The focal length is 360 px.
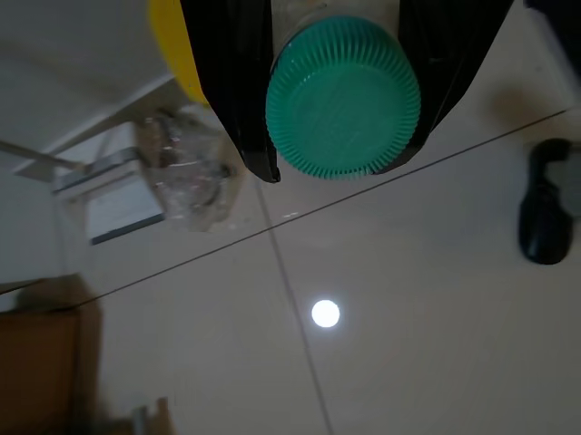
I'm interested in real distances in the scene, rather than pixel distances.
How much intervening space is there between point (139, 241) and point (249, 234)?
270mm

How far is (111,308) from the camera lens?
802 millimetres

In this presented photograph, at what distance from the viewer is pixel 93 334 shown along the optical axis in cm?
81.3

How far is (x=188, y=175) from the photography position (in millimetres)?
694

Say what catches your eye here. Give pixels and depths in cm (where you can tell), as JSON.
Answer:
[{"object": "ribbed round green cap", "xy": [344, 99], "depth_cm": 6.6}, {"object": "crumpled clear plastic bag", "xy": [192, 178]}]

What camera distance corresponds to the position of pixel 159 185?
2.401ft

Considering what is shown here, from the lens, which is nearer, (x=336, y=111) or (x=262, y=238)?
(x=336, y=111)

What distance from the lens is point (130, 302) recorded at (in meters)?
0.79

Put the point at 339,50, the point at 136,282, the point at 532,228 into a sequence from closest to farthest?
the point at 339,50 < the point at 532,228 < the point at 136,282

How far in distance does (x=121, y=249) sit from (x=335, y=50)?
83.7cm

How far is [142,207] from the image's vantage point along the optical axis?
0.76 meters

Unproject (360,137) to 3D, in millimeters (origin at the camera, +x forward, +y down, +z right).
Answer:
(72, -17, 14)

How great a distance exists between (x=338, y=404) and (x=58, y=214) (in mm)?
782

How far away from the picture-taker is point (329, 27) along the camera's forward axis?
0.06 metres

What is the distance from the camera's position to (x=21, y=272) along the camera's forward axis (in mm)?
901

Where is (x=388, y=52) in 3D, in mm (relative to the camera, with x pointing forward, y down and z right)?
(63, -30, 17)

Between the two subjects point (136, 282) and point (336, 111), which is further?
point (136, 282)
